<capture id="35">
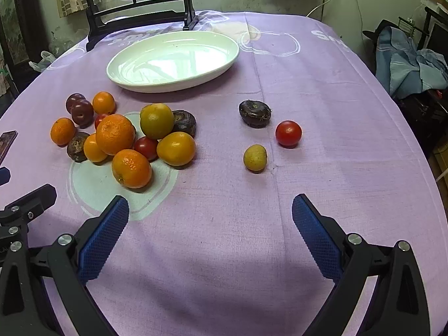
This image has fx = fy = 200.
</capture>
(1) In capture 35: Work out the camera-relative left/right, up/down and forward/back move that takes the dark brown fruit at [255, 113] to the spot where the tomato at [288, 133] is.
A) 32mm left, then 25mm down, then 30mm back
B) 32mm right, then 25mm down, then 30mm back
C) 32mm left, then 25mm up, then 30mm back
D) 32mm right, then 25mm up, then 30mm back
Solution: B) 32mm right, then 25mm down, then 30mm back
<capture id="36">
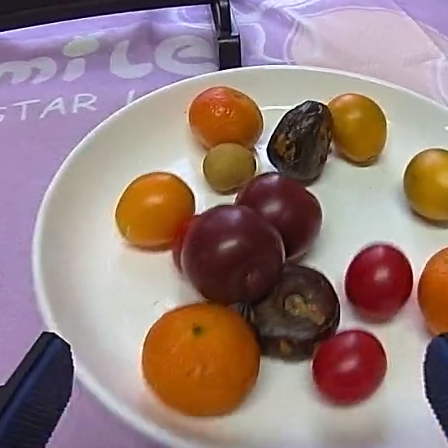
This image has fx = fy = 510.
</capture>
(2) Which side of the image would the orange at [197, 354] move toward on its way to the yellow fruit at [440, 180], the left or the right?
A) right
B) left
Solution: A) right
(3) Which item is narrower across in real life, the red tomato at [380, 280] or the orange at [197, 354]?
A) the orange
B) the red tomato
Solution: B) the red tomato
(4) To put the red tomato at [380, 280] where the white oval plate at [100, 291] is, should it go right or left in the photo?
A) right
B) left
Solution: B) left
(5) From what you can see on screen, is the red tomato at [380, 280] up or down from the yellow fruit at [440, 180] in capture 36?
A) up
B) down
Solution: B) down
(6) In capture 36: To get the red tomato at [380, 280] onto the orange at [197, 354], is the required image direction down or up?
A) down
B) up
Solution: A) down
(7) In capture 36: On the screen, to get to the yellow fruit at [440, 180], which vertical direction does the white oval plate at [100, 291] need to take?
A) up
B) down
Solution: A) up
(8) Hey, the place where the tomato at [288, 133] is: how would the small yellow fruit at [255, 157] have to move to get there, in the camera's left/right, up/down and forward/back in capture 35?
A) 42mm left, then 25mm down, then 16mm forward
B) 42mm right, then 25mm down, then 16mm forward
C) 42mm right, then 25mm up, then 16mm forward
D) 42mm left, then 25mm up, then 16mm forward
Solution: C) 42mm right, then 25mm up, then 16mm forward
